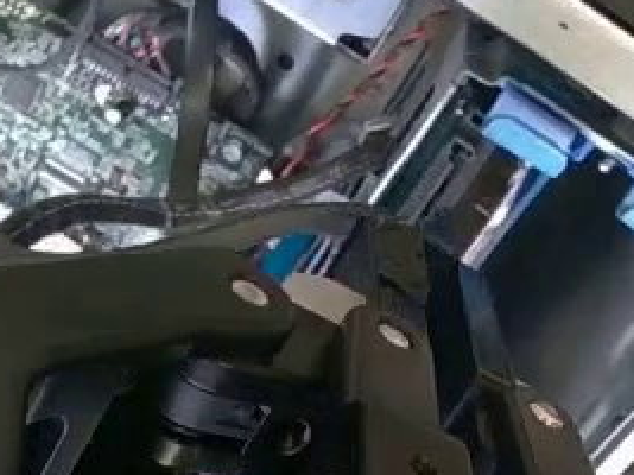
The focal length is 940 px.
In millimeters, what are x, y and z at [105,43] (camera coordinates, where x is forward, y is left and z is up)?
(315, 67, 62)

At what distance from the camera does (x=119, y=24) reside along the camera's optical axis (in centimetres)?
31.3

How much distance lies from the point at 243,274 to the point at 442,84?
8.4cm

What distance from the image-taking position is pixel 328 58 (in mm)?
322

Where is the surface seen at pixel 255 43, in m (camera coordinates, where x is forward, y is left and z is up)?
(0.323, 0.020, 0.064)

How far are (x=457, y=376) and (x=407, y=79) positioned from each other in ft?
0.34

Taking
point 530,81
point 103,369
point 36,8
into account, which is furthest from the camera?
point 36,8

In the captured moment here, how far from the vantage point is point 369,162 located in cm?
20.0

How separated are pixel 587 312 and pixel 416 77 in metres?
0.08

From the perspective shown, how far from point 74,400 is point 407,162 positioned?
10.5 centimetres

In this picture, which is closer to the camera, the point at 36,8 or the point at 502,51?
the point at 502,51

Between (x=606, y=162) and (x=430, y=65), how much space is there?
0.146 ft

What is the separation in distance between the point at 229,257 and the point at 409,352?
0.081 feet

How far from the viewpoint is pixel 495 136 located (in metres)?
0.17

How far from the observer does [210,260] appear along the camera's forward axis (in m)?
0.11

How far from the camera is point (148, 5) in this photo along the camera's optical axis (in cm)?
31.6

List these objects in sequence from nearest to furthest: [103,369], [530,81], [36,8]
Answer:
[103,369] → [530,81] → [36,8]

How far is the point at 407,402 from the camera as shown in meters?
0.10

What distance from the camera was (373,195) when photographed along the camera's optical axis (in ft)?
0.63

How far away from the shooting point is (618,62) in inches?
5.97

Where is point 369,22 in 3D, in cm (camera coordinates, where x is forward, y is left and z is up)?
(22.5, -1.3, 5.0)

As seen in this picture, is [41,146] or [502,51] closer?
[502,51]
